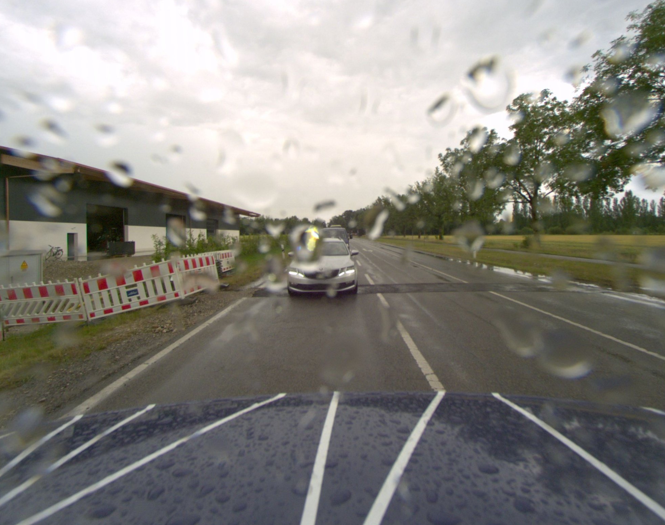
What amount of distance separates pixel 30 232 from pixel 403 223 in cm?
6933

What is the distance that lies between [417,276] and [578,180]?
11466 millimetres

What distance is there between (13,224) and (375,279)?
2781 cm

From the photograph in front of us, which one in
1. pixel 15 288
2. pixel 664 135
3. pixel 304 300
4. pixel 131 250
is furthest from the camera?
pixel 131 250

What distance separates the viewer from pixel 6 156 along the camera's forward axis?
71.9ft

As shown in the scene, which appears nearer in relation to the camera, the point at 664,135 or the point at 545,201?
the point at 664,135

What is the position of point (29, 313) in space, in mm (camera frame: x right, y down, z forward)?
(-8911, 1451, 9453)

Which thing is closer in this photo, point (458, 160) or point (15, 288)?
point (15, 288)

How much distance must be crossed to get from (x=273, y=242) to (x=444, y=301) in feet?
102

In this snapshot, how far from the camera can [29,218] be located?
2412cm

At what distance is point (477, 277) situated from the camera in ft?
36.7

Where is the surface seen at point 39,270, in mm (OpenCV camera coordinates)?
(-8921, 230, 9687)

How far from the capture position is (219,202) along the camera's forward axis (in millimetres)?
49098

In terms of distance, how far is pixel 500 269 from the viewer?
46.4 ft

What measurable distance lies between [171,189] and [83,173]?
9.34 m

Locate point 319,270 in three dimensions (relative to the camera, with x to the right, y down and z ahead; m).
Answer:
(-0.28, 0.17, 7.23)

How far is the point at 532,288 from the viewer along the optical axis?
29.7 ft

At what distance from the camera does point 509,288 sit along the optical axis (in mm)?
8984

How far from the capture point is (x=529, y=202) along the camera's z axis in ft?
86.8

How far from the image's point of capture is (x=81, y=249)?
2915 centimetres

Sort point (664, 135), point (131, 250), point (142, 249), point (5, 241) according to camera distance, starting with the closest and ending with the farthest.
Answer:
1. point (664, 135)
2. point (5, 241)
3. point (131, 250)
4. point (142, 249)

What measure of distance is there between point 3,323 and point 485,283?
45.8 ft

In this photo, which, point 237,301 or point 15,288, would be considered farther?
point 15,288
